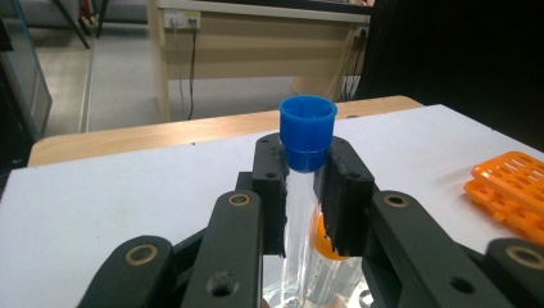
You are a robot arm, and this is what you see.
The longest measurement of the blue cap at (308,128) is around 0.028 m.
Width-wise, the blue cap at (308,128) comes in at 0.018 m.
